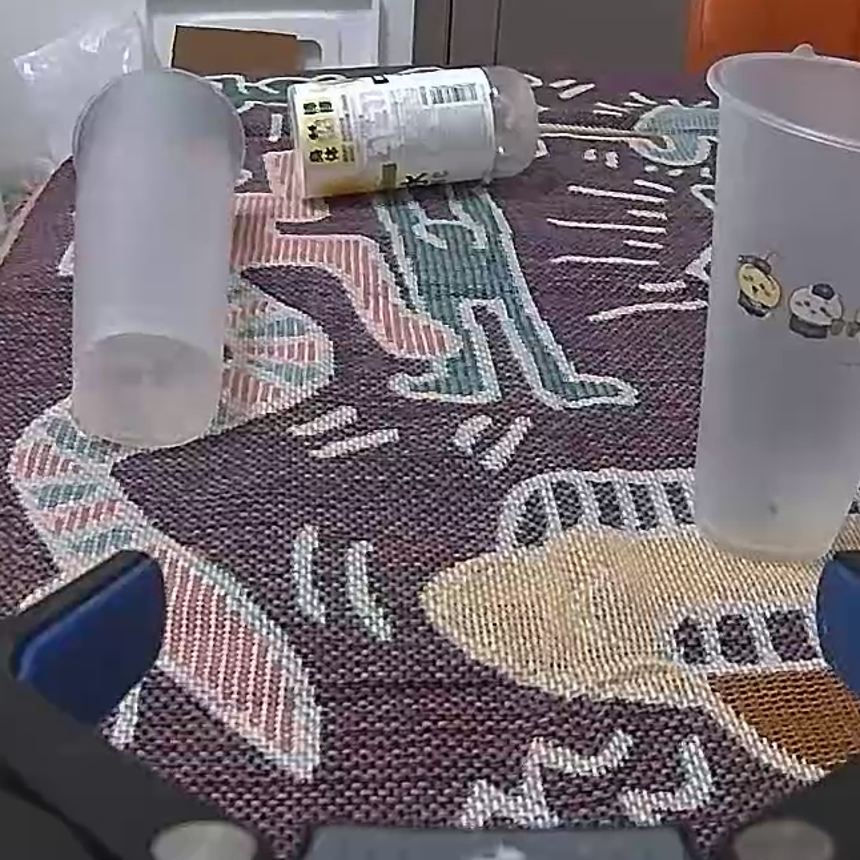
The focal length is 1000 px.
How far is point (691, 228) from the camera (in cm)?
54.1
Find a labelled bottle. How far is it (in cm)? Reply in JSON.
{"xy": [406, 128], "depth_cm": 51.1}
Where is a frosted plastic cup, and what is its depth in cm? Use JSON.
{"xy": [850, 181], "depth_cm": 23.6}
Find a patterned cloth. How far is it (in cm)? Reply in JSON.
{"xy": [450, 597], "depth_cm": 29.4}
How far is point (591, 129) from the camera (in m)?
0.66
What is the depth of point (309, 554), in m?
0.30
